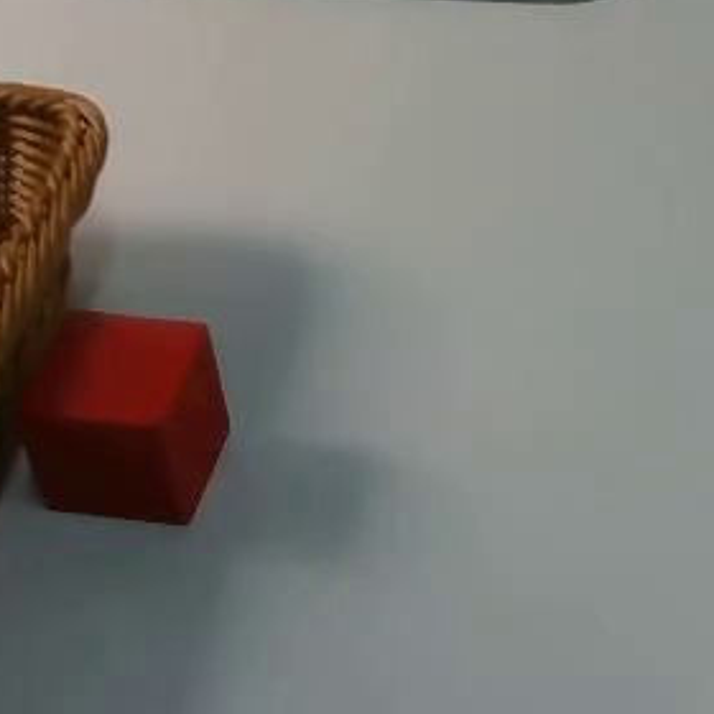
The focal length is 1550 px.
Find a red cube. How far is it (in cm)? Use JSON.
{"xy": [123, 416], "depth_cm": 48.7}
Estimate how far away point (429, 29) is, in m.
0.729
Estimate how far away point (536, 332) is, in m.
0.584
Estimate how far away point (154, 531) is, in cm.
52.2
